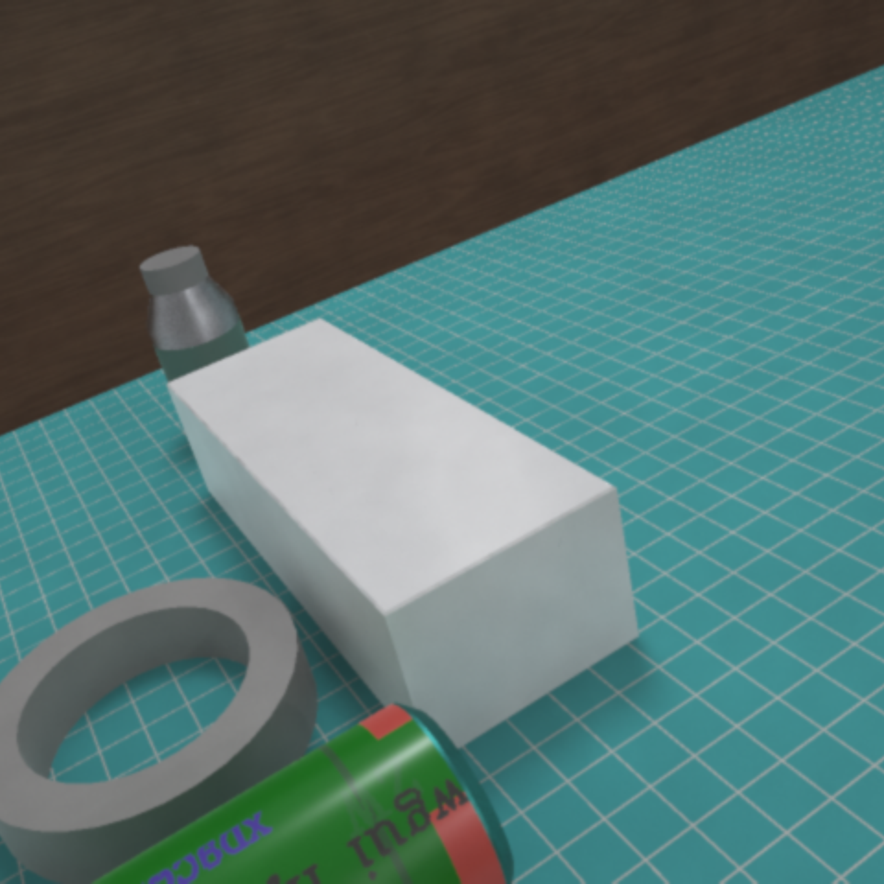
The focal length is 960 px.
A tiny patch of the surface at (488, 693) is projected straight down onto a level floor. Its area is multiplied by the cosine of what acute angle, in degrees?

90°

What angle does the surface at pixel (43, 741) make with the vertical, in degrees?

0°

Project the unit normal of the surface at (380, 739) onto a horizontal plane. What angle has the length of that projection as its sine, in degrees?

7°

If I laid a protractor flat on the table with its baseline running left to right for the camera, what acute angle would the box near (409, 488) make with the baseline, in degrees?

59°

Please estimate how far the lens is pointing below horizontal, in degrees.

29°

